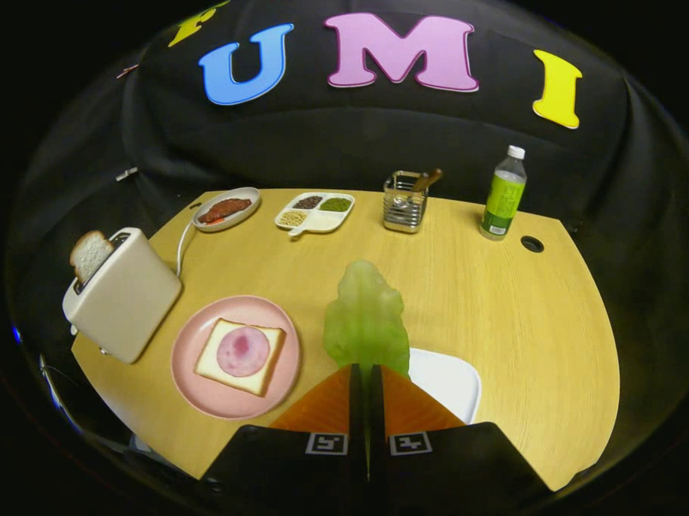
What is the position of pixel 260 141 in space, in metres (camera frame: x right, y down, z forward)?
(-0.263, -0.404, 0.641)

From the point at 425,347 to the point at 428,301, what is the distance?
8.6cm

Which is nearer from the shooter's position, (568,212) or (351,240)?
(351,240)

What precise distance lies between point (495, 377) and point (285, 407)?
0.874ft

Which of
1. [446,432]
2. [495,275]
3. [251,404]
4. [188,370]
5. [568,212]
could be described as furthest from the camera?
[568,212]

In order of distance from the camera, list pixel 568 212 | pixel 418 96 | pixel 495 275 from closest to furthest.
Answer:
pixel 495 275
pixel 418 96
pixel 568 212

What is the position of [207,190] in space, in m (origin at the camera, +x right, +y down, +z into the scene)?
(-0.549, -0.310, 0.841)

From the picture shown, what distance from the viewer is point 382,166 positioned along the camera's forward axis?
62.3 cm

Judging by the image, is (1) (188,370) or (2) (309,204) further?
(2) (309,204)

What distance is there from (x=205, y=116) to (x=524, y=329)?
1036 mm

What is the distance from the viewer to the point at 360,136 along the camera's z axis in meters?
0.571

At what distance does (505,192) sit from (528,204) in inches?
13.97

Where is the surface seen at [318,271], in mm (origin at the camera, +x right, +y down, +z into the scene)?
(-44, 25, 419)

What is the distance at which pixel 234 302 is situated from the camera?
1.122 feet

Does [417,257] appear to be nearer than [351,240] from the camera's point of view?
Yes

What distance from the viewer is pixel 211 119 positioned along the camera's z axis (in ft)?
1.948

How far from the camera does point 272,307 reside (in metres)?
0.329

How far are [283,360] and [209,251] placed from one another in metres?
0.356

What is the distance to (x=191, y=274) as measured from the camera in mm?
443

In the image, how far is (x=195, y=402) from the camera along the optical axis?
0.702 ft

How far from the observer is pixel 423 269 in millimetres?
399

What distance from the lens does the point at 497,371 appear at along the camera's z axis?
0.787ft

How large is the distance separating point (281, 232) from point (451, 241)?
355 mm
